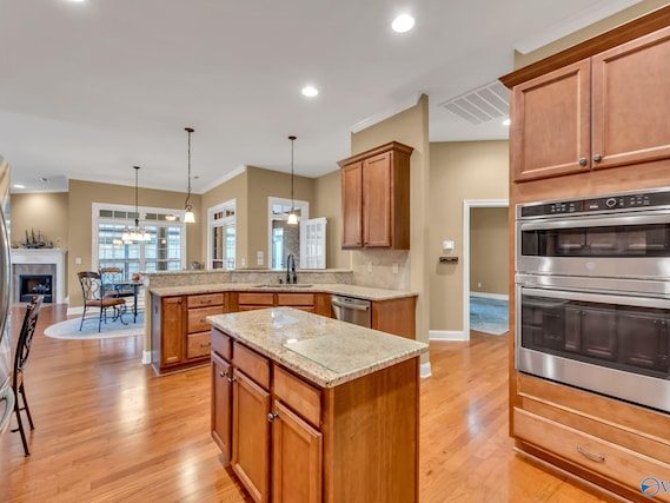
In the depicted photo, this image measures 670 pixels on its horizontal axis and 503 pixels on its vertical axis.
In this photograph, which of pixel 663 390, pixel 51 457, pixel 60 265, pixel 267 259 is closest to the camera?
pixel 663 390

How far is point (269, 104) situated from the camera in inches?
144

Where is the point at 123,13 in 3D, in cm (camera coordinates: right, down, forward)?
(-150, -169, 225)

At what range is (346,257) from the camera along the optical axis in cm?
625

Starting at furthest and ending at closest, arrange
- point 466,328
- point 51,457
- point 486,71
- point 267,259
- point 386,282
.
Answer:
point 267,259 > point 466,328 > point 386,282 > point 486,71 > point 51,457

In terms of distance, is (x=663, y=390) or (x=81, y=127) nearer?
(x=663, y=390)

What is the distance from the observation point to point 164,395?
302 cm

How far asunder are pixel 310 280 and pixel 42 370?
10.7 ft

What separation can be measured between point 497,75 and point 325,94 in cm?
172

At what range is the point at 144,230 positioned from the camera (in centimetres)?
755

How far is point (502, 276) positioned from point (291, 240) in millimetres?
5241

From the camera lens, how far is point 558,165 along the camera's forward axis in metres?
1.85

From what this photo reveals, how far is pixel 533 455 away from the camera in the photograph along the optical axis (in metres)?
2.02

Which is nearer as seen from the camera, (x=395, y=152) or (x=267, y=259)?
(x=395, y=152)

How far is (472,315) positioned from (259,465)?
5.98 meters

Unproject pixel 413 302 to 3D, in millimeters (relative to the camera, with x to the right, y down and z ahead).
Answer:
(874, 560, 3500)

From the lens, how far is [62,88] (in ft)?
10.7

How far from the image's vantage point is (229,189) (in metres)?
6.94

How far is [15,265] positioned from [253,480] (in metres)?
9.87

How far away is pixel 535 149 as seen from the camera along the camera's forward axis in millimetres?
1950

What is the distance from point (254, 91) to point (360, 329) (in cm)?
281

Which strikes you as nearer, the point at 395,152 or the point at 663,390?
the point at 663,390

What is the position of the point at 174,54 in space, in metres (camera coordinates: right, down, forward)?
(-1.37, -1.68, 2.71)
